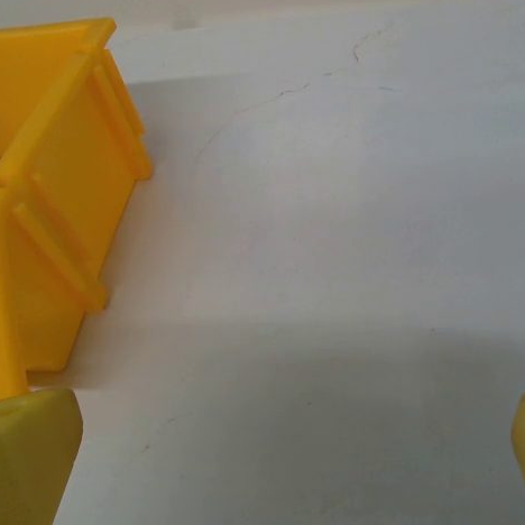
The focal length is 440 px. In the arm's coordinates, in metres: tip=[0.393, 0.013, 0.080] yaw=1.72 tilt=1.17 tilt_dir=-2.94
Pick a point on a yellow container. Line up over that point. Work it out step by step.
Yellow container: pixel (25, 201)
Going straight down, the gripper lands at: (318, 487)
Gap right in the image ≈ -0.096 m
Gap up in the image ≈ 0.076 m
Image right, in the arm's axes = (cos(yaw), sin(yaw)) = (cos(1.72), sin(1.72)) = (-0.149, 0.989)
Image up, in the arm's axes = (-sin(yaw), cos(yaw)) = (-0.989, -0.149)
Move = gap right × image right + gap up × image up = -0.096 × (-0.149, 0.989) + 0.076 × (-0.989, -0.149) = (-0.061, -0.106) m
Target = tip + move = (0.393, 0.013) + (-0.061, -0.106) = (0.332, -0.093) m
Length of the move = √((-0.061)² + (-0.106)²) = 0.122 m
Lined up already (within 0.02 m)? 0.122 ≥ 0.02, so no
